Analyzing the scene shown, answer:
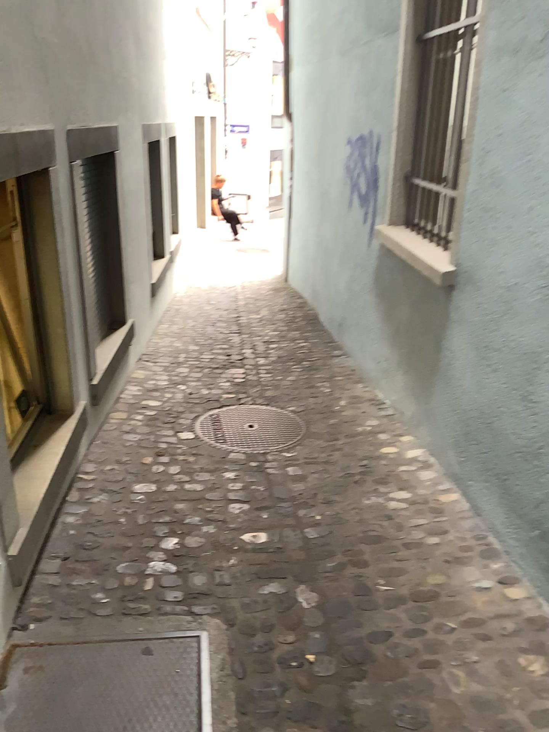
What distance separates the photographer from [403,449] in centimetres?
342

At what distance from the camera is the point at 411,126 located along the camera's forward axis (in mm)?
3916

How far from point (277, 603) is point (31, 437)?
4.26 ft

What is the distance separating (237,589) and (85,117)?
7.99ft

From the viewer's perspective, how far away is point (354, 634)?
2.09 m

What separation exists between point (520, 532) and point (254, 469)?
1.38 metres

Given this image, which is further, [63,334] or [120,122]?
[120,122]

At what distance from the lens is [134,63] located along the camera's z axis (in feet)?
14.9

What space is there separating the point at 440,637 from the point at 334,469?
1247 millimetres

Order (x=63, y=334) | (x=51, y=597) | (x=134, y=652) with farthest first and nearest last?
1. (x=63, y=334)
2. (x=51, y=597)
3. (x=134, y=652)

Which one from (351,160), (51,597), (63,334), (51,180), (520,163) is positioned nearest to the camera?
(51,597)

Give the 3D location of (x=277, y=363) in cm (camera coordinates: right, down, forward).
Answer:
(3, 4, 487)

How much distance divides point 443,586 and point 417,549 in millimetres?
240

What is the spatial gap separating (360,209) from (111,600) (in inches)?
139

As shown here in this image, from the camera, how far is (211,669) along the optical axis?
1926 millimetres

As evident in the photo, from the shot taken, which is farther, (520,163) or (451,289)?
(451,289)

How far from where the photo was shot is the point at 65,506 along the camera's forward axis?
9.01 feet

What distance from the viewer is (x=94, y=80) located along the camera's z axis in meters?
3.33

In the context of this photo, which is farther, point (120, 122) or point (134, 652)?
point (120, 122)

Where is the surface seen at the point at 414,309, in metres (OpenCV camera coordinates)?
(0.85, -0.29, 3.64)

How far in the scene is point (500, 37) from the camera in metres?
2.49

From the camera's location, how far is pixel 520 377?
235 centimetres

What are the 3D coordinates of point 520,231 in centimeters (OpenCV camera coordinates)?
(95, -49, 234)
